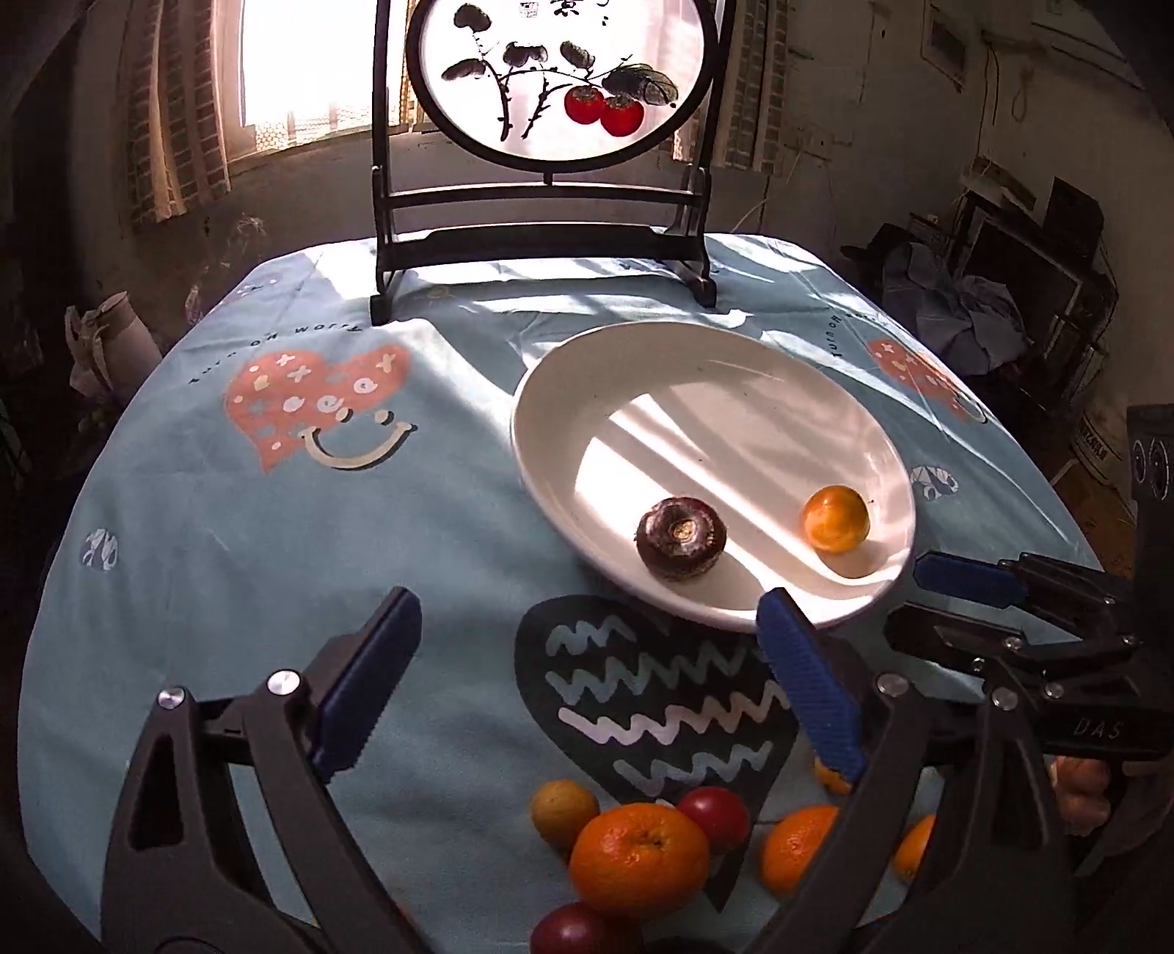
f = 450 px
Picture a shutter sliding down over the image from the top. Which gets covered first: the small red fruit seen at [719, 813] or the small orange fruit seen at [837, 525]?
the small orange fruit

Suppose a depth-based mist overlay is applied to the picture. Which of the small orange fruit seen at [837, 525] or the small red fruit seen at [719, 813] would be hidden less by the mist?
the small red fruit

